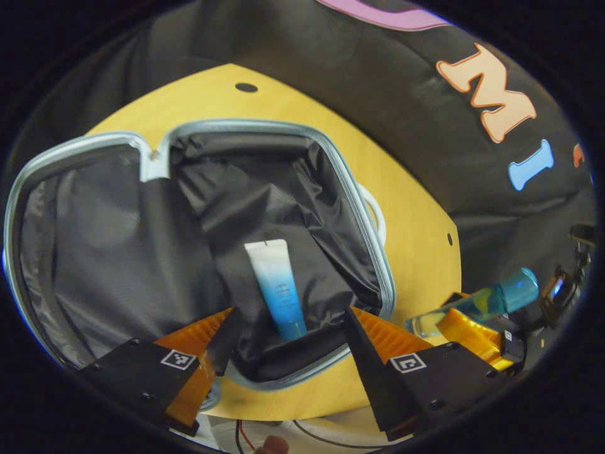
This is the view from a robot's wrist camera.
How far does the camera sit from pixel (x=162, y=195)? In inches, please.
about 4.9 inches

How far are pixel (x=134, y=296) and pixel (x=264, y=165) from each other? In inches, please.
about 9.3 inches

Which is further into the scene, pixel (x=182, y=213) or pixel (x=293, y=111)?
pixel (x=293, y=111)

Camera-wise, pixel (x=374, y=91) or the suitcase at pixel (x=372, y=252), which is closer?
the suitcase at pixel (x=372, y=252)

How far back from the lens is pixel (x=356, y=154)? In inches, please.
about 17.1 inches

